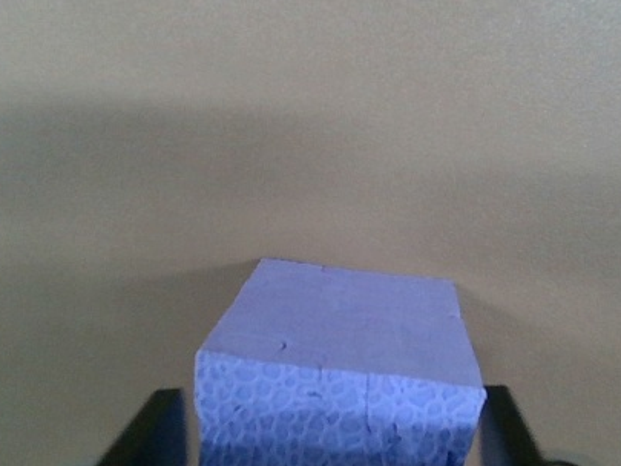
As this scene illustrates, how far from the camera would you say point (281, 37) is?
166 mm

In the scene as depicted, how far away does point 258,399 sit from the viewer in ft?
0.43

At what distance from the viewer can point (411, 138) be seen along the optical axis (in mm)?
169

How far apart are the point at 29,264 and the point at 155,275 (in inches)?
1.60

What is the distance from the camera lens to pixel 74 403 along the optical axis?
0.21 metres

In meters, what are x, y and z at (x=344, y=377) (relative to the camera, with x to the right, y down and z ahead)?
(0.007, 0.030, 0.128)

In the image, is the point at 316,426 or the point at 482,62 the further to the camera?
the point at 482,62

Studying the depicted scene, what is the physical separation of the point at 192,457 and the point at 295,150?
0.342ft

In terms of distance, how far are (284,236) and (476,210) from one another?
0.06 meters

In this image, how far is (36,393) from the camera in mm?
211

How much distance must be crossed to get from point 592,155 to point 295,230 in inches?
3.55

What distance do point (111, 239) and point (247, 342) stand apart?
0.08 meters

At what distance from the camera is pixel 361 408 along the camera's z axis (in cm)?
13.0

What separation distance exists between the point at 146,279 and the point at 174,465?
0.203 feet

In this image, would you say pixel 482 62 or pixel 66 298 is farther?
pixel 66 298

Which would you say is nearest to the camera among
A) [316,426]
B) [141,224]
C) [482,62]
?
[316,426]

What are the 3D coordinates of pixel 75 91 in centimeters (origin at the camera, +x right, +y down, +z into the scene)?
(-6.8, -4.2, 17.9)

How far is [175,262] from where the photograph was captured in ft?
0.62

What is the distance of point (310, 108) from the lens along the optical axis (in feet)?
0.56

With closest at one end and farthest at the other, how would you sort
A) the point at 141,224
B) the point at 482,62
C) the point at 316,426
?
the point at 316,426 → the point at 482,62 → the point at 141,224

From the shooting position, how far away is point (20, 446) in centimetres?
21.9

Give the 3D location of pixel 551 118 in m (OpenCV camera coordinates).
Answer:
(0.069, -0.033, 0.161)

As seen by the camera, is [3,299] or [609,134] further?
[3,299]
